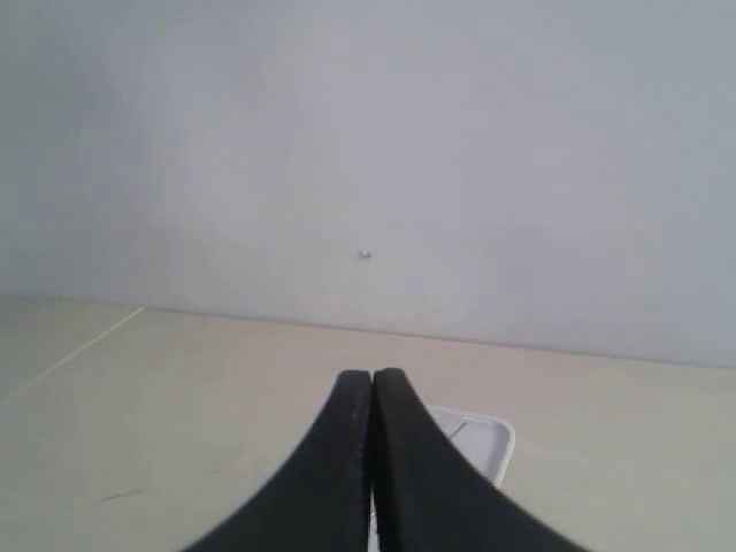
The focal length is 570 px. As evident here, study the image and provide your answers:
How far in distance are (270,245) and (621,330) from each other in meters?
0.430

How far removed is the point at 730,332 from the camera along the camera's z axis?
57.4cm

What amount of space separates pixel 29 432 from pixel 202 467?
267 mm

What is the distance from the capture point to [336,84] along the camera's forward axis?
23.50 inches

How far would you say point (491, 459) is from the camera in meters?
0.544

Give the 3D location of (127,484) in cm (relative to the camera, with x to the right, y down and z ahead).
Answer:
(-23.9, 23.1, 57.3)

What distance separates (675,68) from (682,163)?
8.6 cm

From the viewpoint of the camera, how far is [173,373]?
73.7 centimetres

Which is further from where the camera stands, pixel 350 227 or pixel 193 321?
pixel 193 321

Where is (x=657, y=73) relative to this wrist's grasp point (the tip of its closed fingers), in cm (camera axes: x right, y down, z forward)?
(24.4, -18.6, 36.2)

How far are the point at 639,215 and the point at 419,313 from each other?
279mm

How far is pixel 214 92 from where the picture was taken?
654 millimetres

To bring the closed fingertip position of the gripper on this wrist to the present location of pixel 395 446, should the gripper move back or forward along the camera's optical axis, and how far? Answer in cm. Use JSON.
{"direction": "back", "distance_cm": 3.4}

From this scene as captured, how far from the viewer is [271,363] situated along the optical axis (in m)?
0.717

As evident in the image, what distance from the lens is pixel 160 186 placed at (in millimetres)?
757

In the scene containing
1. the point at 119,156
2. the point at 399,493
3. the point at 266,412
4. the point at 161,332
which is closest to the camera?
the point at 399,493

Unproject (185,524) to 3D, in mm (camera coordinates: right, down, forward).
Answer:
(-161, 243, 512)

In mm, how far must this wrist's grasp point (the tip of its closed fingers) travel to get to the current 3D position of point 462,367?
576

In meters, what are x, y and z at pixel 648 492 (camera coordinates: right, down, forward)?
(0.235, 0.199, 0.477)

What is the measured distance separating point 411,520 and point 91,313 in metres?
0.985

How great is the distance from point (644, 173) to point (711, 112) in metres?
0.072

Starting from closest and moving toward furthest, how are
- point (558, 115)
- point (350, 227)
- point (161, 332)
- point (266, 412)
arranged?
point (558, 115) → point (266, 412) → point (350, 227) → point (161, 332)

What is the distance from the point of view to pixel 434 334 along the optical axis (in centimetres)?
72.0

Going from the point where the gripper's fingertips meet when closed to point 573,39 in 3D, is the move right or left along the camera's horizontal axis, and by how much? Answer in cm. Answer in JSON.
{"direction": "right", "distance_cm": 17.8}

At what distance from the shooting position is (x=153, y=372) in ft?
2.460

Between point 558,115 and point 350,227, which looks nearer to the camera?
point 558,115
